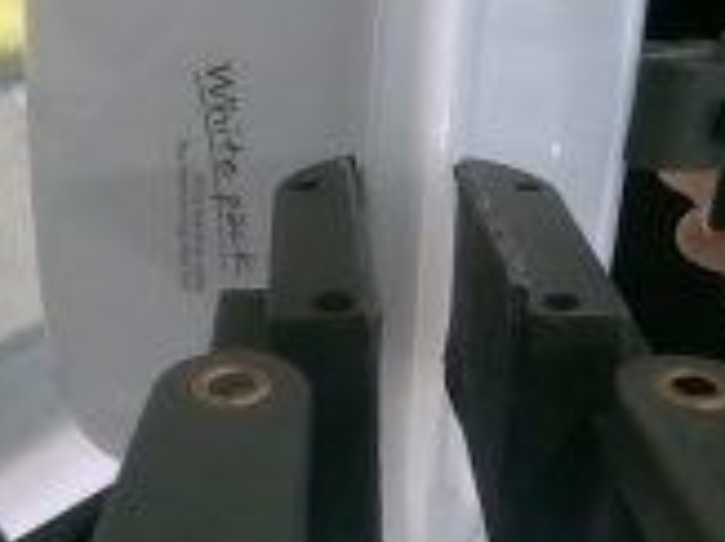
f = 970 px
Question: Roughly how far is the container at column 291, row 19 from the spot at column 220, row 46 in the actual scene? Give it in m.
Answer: I'd say 0.015 m.

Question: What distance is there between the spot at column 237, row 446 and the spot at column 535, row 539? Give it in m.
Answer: Straight line: 0.035 m.

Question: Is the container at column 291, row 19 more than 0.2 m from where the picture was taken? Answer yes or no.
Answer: no

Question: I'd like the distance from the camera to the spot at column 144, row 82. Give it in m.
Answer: Maybe 0.154 m.

